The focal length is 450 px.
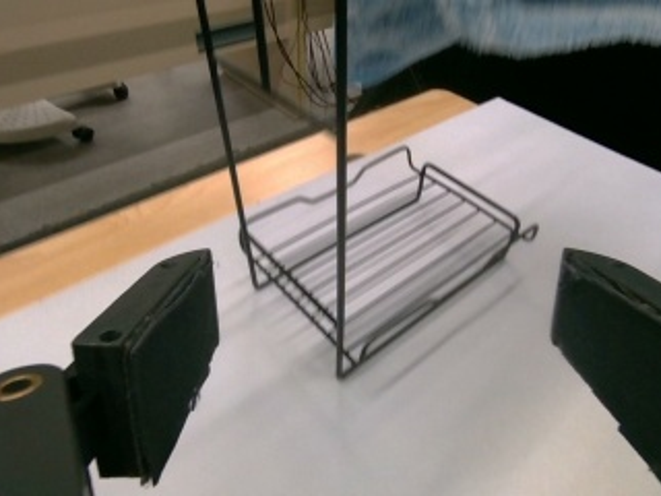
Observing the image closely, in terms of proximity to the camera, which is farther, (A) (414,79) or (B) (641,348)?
(A) (414,79)

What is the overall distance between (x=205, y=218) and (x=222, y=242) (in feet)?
0.214

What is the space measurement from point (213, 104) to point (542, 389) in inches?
70.85

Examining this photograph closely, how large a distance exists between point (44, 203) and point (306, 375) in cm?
137.5

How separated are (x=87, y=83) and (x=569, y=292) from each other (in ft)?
4.699

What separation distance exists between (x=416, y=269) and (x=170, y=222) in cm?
24.6

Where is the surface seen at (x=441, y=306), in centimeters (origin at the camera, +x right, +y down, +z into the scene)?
(8.9, 4.7, 35.9)

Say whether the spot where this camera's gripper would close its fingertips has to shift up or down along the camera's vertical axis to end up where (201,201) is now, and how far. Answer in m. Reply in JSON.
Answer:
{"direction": "up", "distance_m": 0.056}

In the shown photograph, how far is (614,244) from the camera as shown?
0.419 meters

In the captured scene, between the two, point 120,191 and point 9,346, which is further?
point 120,191

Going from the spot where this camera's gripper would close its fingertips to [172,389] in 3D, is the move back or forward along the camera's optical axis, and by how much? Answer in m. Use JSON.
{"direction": "back", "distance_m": 0.038}

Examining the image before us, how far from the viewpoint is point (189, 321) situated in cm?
8.0

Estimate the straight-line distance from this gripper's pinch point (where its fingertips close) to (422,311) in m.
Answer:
0.254

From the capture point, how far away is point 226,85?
77.83 inches

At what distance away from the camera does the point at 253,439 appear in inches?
10.91

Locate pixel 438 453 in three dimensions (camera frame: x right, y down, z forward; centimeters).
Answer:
(6.7, 12.7, 27.4)

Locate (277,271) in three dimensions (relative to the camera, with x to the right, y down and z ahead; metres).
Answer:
(-0.044, 0.020, 0.380)

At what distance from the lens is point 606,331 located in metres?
0.077

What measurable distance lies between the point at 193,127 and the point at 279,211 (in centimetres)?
142.8

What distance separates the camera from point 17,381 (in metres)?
0.061

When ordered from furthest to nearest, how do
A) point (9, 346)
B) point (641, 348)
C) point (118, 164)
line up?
point (118, 164) > point (9, 346) > point (641, 348)

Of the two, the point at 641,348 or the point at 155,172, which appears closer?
the point at 641,348

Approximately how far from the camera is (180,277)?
0.082m

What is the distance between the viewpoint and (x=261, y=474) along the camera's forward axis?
0.263m

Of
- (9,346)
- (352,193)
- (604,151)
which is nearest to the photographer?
(9,346)

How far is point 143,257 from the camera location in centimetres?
38.7

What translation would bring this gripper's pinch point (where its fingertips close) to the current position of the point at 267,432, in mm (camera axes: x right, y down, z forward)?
(-51, 109, 168)
